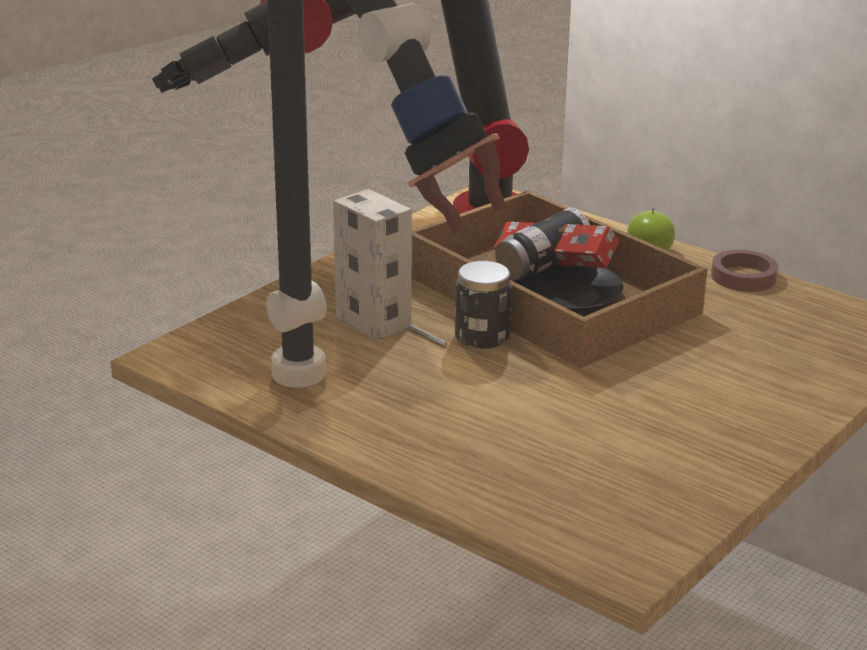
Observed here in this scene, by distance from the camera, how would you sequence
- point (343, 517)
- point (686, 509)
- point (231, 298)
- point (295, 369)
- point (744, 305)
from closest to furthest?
point (686, 509) < point (295, 369) < point (744, 305) < point (343, 517) < point (231, 298)

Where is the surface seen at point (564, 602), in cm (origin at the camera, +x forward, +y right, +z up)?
(280.2, 24.4, -51.8)

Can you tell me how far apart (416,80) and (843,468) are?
1.467 m

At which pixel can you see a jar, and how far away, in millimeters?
(536, 244), 2255 millimeters

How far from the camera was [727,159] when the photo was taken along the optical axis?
2.677m

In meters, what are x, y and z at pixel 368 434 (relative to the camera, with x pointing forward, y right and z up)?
(1.936, -0.084, -0.142)

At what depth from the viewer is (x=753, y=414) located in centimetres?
199.0

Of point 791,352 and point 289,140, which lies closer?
point 289,140

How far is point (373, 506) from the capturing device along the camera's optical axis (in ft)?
10.068

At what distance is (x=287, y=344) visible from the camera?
202.3cm

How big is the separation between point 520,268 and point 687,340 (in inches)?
10.72

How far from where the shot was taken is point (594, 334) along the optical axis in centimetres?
208.5

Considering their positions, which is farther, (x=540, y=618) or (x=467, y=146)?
(x=540, y=618)

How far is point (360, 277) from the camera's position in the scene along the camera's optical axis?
214.1cm

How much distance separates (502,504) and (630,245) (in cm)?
64.4

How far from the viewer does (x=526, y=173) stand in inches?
183.34

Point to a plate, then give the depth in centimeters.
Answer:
[575, 285], 230.6 centimeters

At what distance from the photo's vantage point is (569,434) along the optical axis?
1.941m

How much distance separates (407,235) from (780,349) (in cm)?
55.7
